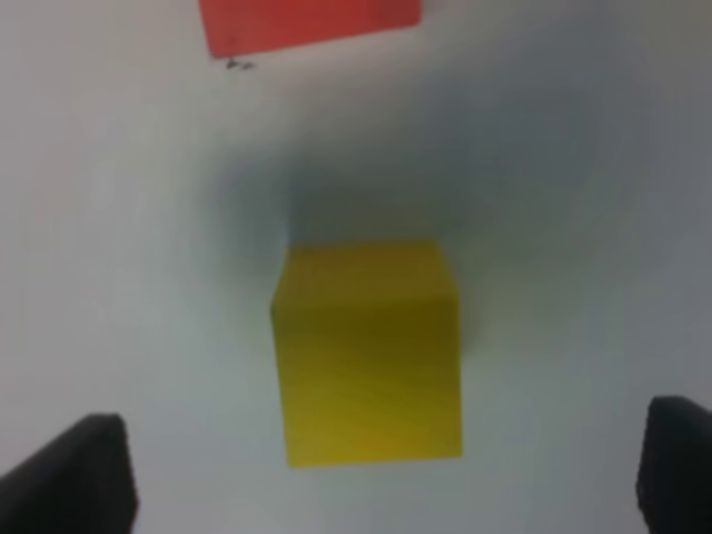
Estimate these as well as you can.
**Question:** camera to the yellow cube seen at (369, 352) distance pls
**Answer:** around 15.1 cm

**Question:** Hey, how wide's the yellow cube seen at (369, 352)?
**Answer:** around 4.1 cm

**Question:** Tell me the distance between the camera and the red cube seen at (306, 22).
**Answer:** around 13.0 cm

